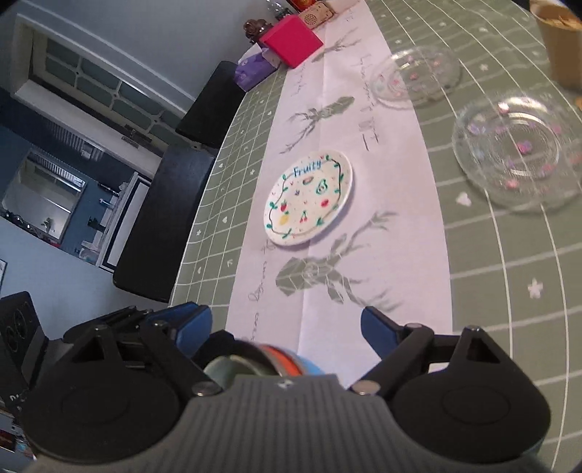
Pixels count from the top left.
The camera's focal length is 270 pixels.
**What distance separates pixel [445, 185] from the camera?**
Pixel [445, 185] has a depth from the camera of 22.6 cm.

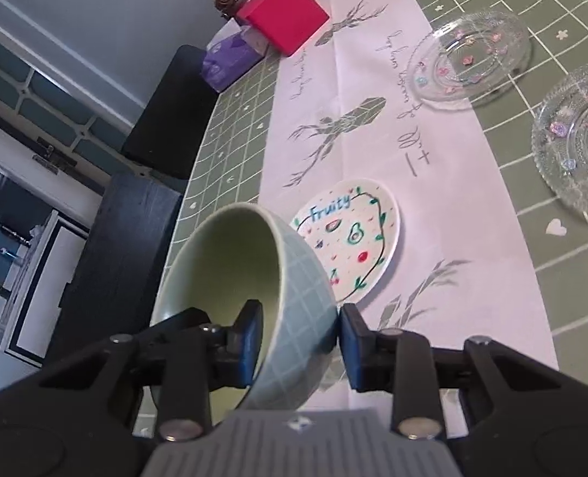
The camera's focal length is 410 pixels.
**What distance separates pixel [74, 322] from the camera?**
Pixel [74, 322] has a depth from the camera of 55.3 cm.

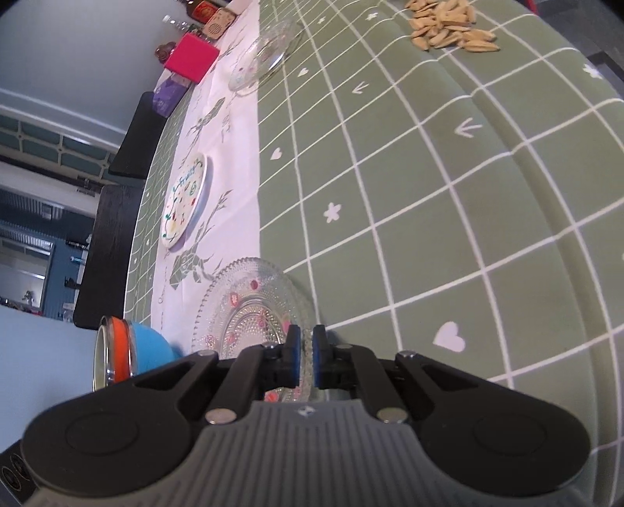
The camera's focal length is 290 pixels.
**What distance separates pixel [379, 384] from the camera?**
Pixel [379, 384] has a depth from the camera of 7.1 cm.

